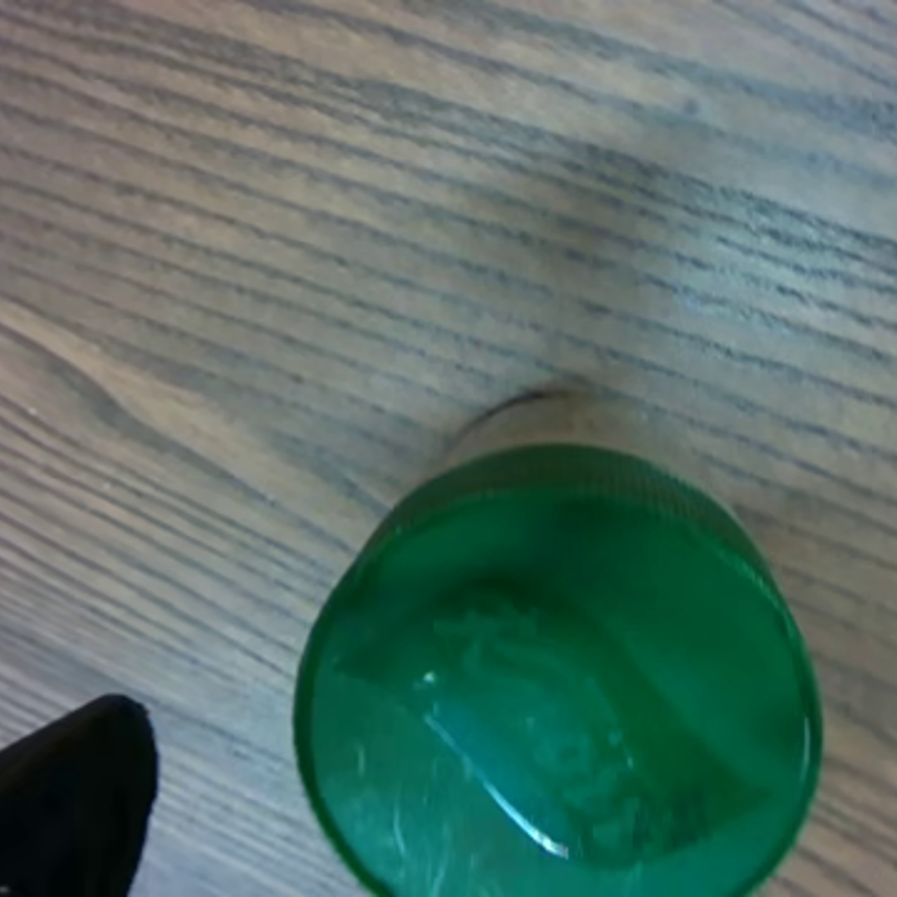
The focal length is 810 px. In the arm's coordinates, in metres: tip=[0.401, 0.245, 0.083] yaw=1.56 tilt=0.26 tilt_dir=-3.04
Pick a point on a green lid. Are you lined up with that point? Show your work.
Green lid: at (556, 706)
Where the gripper would land: (544, 735)
Gap right in the image ≈ 0.001 m
Gap up in the image ≈ 0.004 m
Image right, in the arm's axes = (cos(yaw), sin(yaw)) = (cos(1.56), sin(1.56)) = (0.011, 1.000)
Image up, in the arm's axes = (-sin(yaw), cos(yaw)) = (-1.000, 0.011)
Move = gap right · image right + gap up · image up = 0.001 · (0.011, 1.000) + 0.004 · (-1.000, 0.011) = (-0.004, 0.001) m
New position = tip + move = (0.401, 0.245) + (-0.004, 0.001) = (0.397, 0.246) m
Length of the move = √((-0.004)² + 0.001²) = 0.004 m
Lined up (within 0.02 m)? 0.004 < 0.02, so yes
